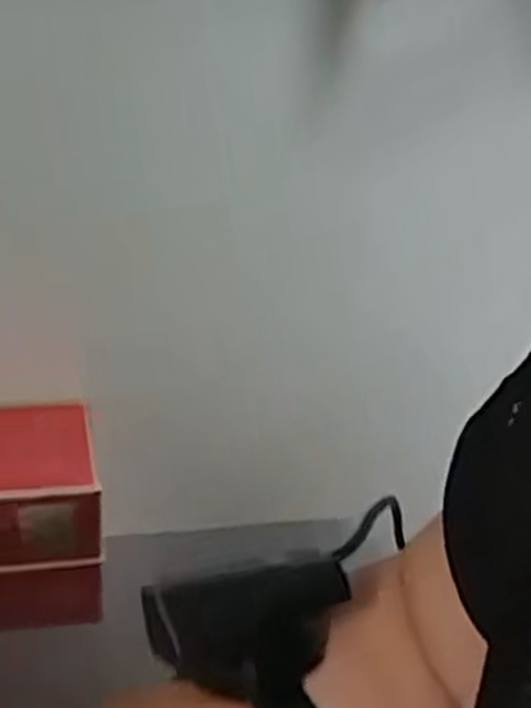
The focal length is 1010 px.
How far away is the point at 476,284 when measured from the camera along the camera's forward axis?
0.564 m

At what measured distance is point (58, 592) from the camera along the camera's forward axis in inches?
20.70

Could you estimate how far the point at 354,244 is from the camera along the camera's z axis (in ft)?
1.747

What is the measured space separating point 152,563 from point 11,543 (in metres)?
0.140

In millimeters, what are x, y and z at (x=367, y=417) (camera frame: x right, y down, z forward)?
(61, 39, 608)

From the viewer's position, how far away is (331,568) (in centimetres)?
35.6

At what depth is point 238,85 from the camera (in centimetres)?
58.4

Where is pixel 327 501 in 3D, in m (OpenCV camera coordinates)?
(0.039, 0.094, 0.634)

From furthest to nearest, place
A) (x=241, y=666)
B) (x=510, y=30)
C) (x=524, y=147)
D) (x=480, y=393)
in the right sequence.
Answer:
(x=480, y=393) > (x=524, y=147) > (x=510, y=30) > (x=241, y=666)

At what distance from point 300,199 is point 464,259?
107 millimetres

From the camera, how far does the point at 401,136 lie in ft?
1.611

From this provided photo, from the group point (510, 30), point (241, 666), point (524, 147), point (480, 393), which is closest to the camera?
point (241, 666)

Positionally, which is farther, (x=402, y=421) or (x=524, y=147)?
(x=402, y=421)

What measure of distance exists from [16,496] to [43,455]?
0.085m

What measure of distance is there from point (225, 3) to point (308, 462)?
26.0 centimetres

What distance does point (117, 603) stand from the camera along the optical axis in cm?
62.5

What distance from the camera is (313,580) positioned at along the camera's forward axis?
352 millimetres

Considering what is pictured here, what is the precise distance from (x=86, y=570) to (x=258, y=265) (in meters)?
0.181

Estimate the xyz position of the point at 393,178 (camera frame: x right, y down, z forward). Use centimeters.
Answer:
(6.2, -8.3, 51.0)

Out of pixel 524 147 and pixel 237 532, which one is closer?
pixel 524 147

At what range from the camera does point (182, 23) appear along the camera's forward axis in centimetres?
50.0

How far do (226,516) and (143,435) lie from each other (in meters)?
0.086
